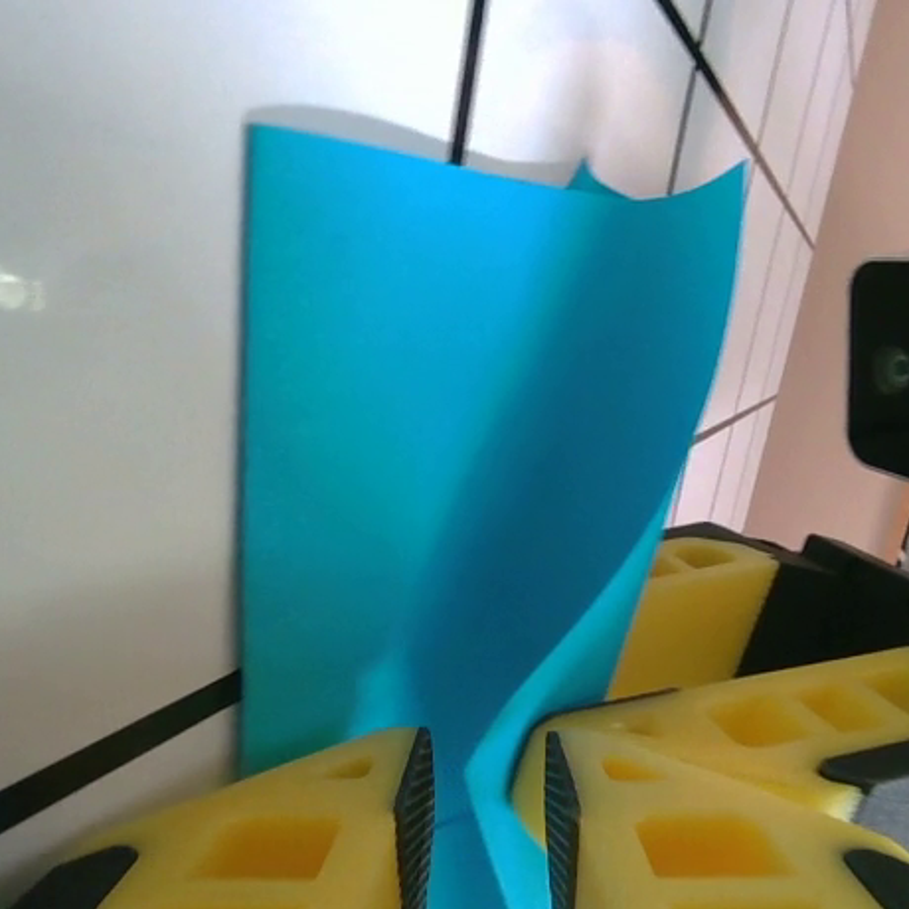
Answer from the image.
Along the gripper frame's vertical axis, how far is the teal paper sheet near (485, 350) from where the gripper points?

1.7 inches up

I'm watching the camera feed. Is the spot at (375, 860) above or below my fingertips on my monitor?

Below

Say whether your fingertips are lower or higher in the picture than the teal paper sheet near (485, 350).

Lower

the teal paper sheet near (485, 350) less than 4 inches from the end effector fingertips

Yes

